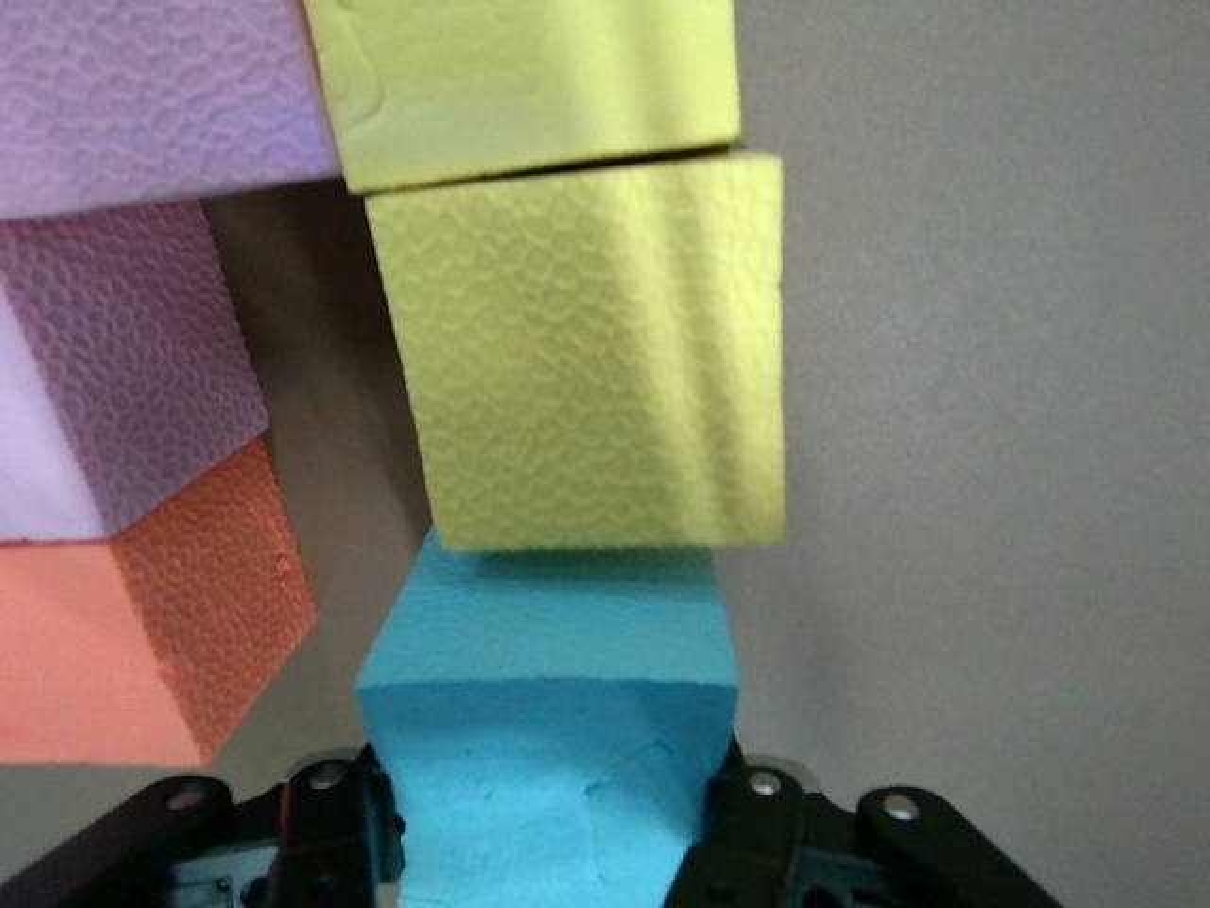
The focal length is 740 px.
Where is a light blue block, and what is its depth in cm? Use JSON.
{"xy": [549, 695], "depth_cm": 12.1}
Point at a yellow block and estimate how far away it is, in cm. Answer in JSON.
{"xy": [587, 316], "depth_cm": 10.9}
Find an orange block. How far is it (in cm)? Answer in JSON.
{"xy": [144, 638], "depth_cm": 15.3}
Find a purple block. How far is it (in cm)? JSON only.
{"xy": [137, 103], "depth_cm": 10.5}
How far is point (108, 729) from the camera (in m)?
0.165
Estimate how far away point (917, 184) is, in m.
0.152
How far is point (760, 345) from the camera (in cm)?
10.7
